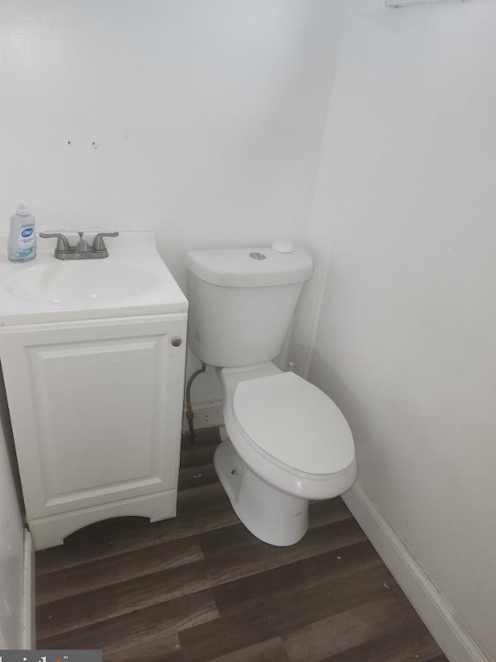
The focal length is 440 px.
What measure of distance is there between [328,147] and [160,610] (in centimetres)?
155

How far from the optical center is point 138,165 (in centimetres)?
138

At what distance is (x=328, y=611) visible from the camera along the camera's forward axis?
1289 millimetres

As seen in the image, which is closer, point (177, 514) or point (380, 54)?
point (380, 54)

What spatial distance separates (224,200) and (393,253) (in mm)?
601

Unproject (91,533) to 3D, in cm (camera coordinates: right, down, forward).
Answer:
(-51, 66, 144)

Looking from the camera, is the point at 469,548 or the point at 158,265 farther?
the point at 158,265

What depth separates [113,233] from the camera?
1401mm

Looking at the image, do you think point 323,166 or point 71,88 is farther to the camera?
point 323,166

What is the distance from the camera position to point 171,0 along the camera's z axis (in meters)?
1.23

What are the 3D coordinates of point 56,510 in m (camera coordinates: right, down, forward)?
(-0.57, 0.53, 1.31)

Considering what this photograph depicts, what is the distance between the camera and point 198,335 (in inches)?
61.2

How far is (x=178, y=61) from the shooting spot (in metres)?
1.30

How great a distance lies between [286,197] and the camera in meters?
1.62

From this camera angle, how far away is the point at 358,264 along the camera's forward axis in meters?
1.47

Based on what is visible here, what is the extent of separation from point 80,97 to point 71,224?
1.17 ft

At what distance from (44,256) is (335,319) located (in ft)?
3.27

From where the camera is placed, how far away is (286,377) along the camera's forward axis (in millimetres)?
1535

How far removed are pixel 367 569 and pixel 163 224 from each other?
4.30 ft

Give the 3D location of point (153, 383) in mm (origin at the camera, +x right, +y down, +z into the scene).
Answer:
(-262, 147, 1230)

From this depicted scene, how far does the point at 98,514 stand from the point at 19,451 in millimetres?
359
